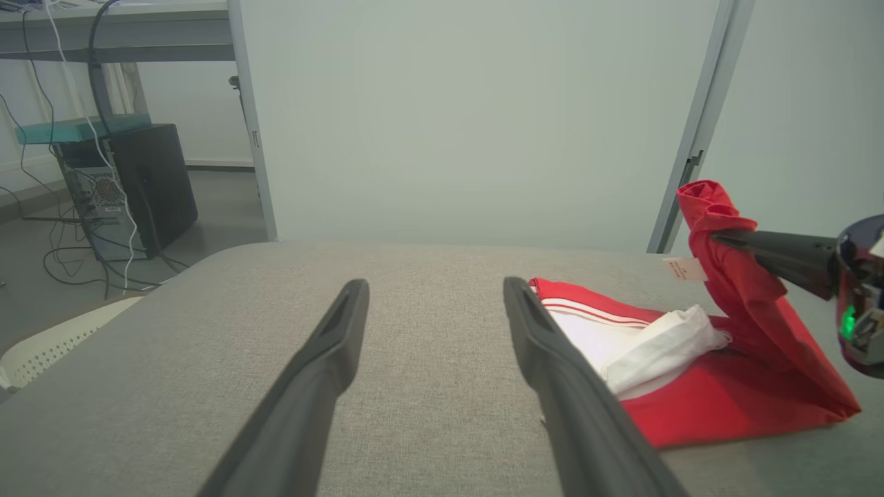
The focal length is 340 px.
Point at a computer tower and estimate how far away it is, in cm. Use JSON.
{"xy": [142, 150], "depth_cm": 118.9}
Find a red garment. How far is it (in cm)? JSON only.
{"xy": [762, 388], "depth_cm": 26.3}
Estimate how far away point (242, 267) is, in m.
0.462
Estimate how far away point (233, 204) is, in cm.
225.3
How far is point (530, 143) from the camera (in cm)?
77.2
